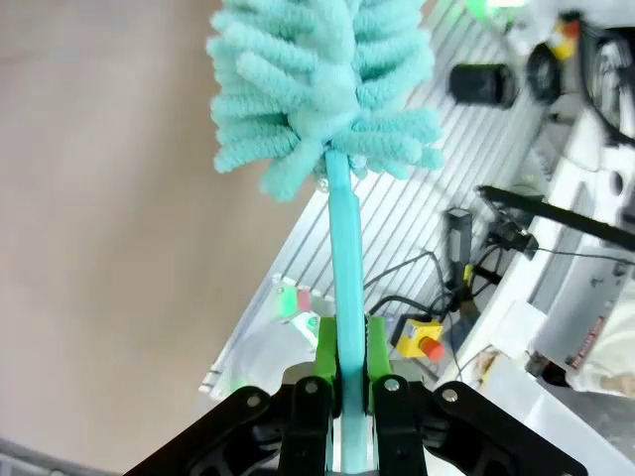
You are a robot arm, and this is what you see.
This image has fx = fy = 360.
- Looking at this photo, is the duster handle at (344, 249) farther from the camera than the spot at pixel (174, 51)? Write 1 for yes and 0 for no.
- 0
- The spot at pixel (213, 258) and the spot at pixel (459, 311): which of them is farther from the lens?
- the spot at pixel (459, 311)
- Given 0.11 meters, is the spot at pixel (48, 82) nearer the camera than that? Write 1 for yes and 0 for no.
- 0
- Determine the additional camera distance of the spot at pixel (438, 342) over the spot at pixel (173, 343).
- 0.317 meters
